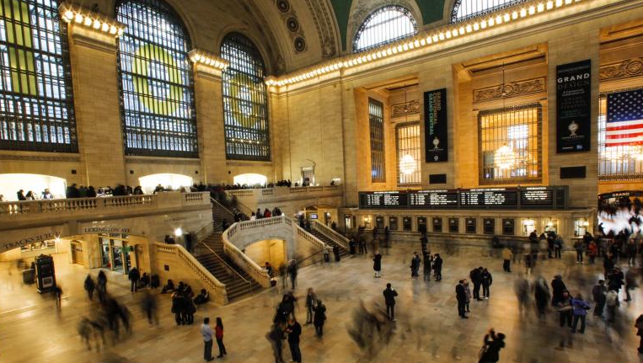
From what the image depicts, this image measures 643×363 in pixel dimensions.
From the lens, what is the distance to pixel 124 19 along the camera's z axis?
720 inches

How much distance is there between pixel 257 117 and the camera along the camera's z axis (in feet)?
87.3

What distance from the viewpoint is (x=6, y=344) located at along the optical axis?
857 cm

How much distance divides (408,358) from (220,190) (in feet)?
48.0

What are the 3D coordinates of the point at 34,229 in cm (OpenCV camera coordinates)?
(-915, 152, 1023)

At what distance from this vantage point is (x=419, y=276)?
1270 centimetres

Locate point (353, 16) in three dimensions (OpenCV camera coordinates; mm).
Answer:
(2399, -12391, 23720)

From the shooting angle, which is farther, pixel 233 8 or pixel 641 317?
pixel 233 8

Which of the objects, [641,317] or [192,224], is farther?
[192,224]

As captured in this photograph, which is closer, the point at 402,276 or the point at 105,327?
the point at 105,327

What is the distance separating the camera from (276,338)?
6.90 metres

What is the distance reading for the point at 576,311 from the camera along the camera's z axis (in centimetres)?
766

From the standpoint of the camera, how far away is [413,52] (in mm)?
21382

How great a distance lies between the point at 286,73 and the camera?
27.0 m

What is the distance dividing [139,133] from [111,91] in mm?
2697

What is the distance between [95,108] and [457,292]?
18.5 meters

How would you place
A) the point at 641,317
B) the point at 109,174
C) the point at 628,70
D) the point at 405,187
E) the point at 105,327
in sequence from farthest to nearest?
the point at 405,187 → the point at 628,70 → the point at 109,174 → the point at 105,327 → the point at 641,317

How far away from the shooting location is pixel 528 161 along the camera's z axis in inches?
931

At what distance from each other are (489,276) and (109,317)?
11063 millimetres

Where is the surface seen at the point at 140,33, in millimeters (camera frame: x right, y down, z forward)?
(-10914, -8960, 19013)

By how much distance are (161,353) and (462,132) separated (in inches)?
941

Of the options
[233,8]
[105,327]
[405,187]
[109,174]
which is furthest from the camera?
[405,187]

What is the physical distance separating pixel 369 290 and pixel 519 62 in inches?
830
